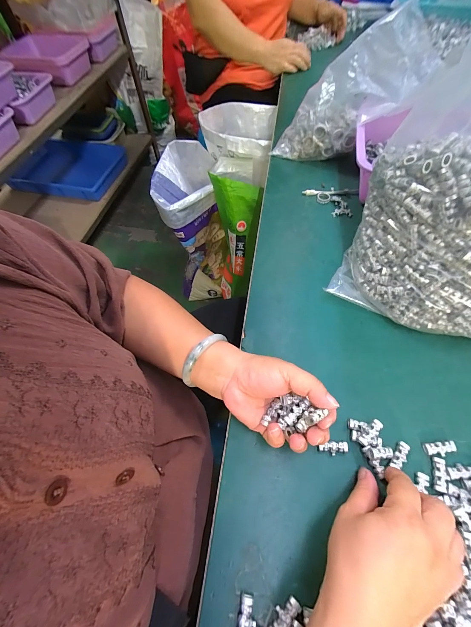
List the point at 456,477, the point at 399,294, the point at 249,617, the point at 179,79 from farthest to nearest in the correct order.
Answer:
the point at 179,79, the point at 399,294, the point at 456,477, the point at 249,617

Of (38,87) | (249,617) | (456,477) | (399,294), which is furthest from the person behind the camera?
(38,87)

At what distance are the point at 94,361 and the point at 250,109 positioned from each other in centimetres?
84.0

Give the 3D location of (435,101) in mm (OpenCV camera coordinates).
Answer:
(290, -307, 371)

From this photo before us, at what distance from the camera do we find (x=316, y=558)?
9.09 inches

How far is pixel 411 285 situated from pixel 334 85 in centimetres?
39.8

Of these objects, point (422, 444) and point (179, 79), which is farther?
point (179, 79)

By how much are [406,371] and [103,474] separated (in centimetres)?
32.9

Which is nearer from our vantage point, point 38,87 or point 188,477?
point 188,477

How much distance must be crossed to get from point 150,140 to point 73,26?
0.598m

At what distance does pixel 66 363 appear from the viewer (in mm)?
177

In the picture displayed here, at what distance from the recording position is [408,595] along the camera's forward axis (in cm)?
16.9

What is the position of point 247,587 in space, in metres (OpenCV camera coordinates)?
(0.010, 0.238, 0.222)

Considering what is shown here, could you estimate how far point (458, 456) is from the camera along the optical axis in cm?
26.5

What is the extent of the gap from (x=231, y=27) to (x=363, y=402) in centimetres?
94.7

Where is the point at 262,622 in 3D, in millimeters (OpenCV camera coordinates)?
(22, 254, 210)

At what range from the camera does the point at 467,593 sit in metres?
0.204

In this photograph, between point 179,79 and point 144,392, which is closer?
point 144,392

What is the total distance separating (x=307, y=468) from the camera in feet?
0.870

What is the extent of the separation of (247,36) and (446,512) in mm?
1031

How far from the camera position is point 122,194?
5.240ft

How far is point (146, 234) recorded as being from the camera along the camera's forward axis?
1435 mm

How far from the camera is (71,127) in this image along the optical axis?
1.391m
